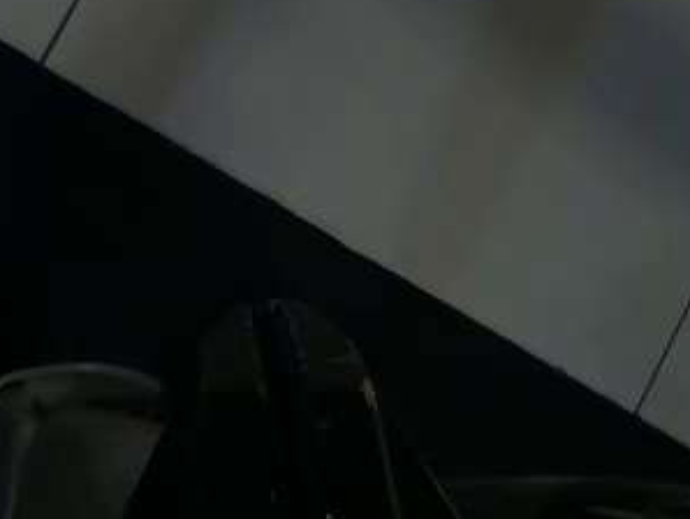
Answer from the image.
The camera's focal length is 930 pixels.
Input: Which is farther out, pixel 223,327 or pixel 267,167?
Output: pixel 267,167
Input: Straight-line distance, pixel 267,167 to pixel 223,327? (in metres) Roughly is fine.
Output: 0.53 meters
Input: Could you estimate how far pixel 320,228 is from the camera? (in metres) Roughly is fine.
Output: 0.65 meters
Input: How far does pixel 336,128 sit from pixel 438,253? (in metres) Roughly is fine.
Output: 0.13 meters
Input: Pixel 399,286 and pixel 332,165: distance? (in metres) Roughly is fine.
Output: 0.10 meters
Input: What's the z-distance of pixel 438,253 from the camera? (in metres) Roughly is fine.
Output: 0.70 meters
Input: Range to pixel 399,286? (in metres) Roughly is fine.
Output: 0.68 meters
